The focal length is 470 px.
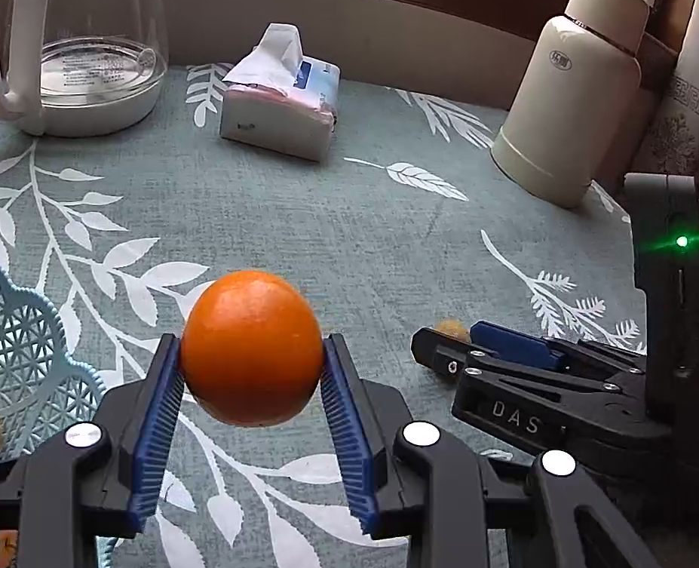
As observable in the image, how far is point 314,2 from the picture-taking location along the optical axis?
51.6cm

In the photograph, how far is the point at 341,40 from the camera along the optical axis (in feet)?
1.85

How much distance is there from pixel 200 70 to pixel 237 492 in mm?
438

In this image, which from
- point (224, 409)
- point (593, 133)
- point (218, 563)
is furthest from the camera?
point (593, 133)

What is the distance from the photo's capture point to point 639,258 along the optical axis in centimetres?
13.8

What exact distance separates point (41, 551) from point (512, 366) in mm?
171

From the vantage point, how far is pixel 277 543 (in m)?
0.17

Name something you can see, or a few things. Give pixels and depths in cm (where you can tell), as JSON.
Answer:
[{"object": "glass kettle", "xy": [81, 32]}, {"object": "cream thermos", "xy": [574, 91], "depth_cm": 39.8}, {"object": "tissue pack", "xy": [283, 102], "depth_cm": 35.0}]

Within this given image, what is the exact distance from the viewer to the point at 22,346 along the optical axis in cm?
15.7

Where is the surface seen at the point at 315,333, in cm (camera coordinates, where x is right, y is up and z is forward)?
(-0.8, -1.2, 11.7)

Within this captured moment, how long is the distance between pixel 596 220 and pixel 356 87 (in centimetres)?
32.1

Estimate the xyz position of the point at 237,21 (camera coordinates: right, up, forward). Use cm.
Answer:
(-12.8, 32.5, 50.0)

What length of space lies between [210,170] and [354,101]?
0.761 feet

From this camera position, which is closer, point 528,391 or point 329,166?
point 528,391

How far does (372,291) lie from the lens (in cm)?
29.1

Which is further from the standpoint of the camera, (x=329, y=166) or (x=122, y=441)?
(x=329, y=166)

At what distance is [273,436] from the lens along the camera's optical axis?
205 millimetres

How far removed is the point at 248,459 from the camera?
0.19 meters
